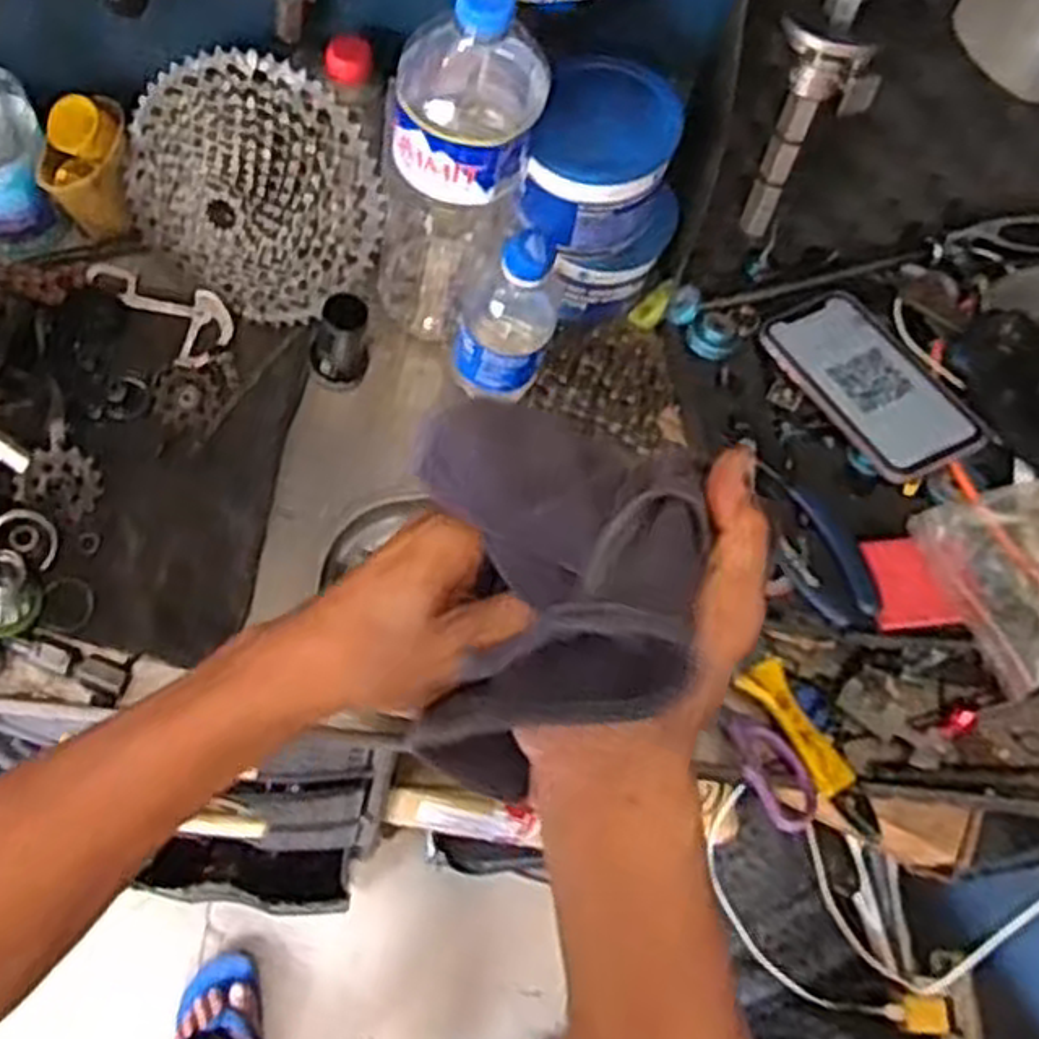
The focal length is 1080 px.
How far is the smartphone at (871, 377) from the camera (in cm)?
74.7
